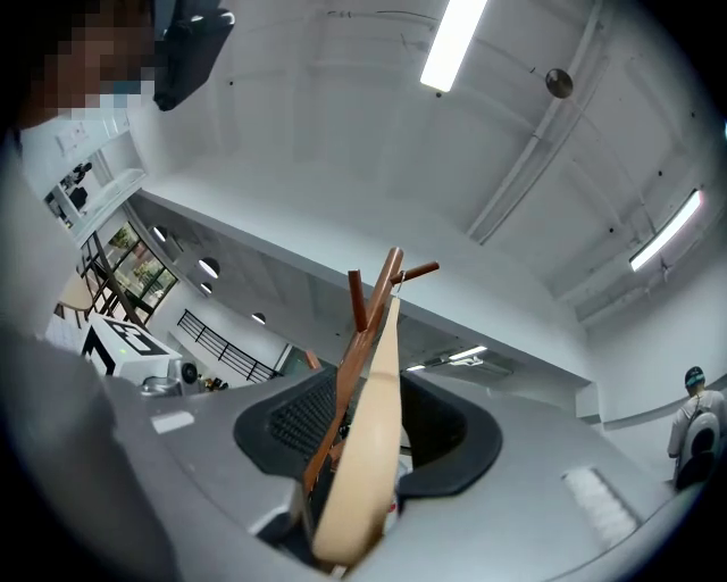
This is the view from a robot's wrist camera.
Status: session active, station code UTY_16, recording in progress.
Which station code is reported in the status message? UTY_16
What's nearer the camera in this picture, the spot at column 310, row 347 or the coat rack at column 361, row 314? the coat rack at column 361, row 314
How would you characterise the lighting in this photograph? The space is brightly lit by long white ceiling lights.
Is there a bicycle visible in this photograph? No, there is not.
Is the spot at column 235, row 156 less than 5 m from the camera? yes
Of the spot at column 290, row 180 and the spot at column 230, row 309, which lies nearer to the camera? the spot at column 290, row 180
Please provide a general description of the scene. The view shows a large indoor space with white walls and a high white ceiling. A reddish-brown wooden stand with pegs and a pale wooden object appear between the dark jaws of a gripper. A person wearing a cap stands at the right, and part of another person is visible at the upper left.
